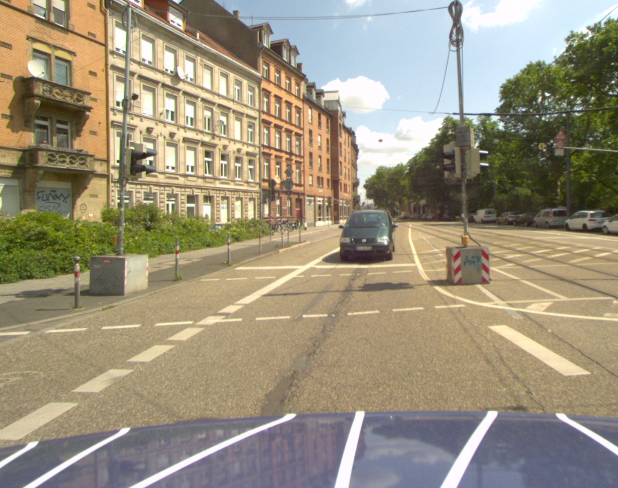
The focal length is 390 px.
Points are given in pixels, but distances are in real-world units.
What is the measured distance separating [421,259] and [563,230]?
20066 mm

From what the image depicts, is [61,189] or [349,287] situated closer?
[349,287]

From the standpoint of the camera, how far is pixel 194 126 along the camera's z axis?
30.8 metres

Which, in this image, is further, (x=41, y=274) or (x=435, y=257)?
(x=435, y=257)

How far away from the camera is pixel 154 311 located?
7.62m

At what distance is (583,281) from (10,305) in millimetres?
11823

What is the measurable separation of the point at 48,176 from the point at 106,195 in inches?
125

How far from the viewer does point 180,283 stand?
10151 millimetres

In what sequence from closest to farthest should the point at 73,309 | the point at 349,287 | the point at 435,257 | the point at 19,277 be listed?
1. the point at 73,309
2. the point at 349,287
3. the point at 19,277
4. the point at 435,257

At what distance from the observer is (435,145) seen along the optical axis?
249 feet

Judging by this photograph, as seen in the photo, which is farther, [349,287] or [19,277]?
[19,277]

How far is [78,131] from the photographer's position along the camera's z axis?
907 inches

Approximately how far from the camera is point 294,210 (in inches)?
1729

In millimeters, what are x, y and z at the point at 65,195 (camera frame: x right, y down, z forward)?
(-12896, -2719, 23050)

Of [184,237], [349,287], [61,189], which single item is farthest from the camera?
[61,189]

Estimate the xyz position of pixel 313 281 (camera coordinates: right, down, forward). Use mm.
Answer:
(192, 933, 10106)

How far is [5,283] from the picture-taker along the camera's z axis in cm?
998

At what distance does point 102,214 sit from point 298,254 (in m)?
9.87

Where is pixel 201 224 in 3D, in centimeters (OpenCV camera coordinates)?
(-515, -106, 2049)

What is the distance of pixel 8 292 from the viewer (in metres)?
9.70

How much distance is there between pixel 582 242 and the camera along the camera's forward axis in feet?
55.6

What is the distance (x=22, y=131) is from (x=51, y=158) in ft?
5.62

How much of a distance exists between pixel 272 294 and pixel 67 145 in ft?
65.2
